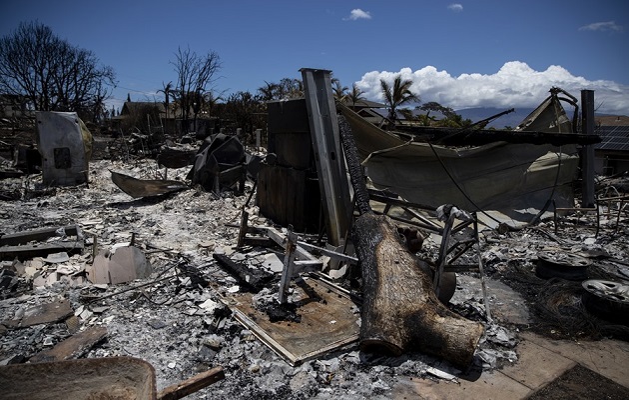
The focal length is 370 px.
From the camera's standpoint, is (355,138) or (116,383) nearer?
(116,383)

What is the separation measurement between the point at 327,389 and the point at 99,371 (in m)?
1.65

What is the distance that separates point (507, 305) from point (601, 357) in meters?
1.10

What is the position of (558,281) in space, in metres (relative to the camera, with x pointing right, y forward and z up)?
(3.28, 4.96, -1.09)

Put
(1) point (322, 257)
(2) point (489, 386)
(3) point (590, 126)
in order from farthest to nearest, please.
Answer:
(3) point (590, 126)
(1) point (322, 257)
(2) point (489, 386)

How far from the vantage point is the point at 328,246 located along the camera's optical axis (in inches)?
223

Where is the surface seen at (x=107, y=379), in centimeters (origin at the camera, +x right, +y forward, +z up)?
(-112, 200, -97)

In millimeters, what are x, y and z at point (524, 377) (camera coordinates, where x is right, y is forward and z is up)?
(1780, 3131, -1501)

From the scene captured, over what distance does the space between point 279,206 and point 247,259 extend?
208 cm

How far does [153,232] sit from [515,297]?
19.8 ft

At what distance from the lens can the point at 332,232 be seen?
19.4ft

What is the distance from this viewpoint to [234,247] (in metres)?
6.18

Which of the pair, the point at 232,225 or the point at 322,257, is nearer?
the point at 322,257

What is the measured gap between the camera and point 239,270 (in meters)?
4.85

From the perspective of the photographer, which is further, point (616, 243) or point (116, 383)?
point (616, 243)

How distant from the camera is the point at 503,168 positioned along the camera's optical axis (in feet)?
27.8

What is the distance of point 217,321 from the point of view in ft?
12.4

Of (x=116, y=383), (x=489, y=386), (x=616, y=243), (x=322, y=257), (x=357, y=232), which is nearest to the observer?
(x=116, y=383)

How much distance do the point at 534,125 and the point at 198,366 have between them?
9.64 m

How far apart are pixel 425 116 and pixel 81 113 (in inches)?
1143

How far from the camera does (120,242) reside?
20.6 feet

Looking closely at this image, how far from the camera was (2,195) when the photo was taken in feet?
29.4

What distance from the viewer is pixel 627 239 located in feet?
22.6
